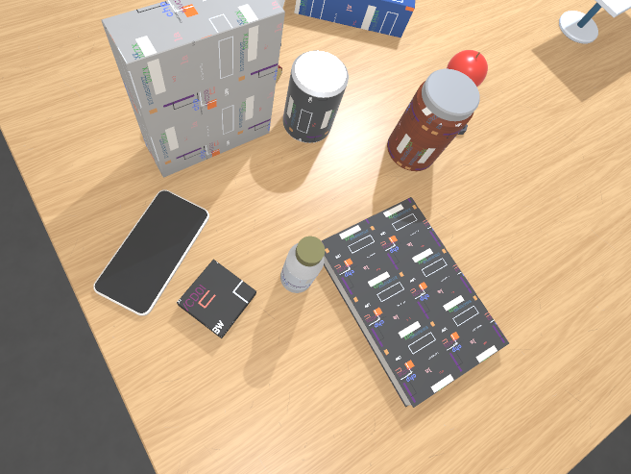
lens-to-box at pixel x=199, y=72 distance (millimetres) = 423
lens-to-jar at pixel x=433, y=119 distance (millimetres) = 521
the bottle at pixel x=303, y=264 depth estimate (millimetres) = 445
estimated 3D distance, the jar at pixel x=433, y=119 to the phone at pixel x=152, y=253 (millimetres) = 385
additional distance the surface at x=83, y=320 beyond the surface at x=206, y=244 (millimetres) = 635
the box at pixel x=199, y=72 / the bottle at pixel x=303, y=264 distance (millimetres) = 226
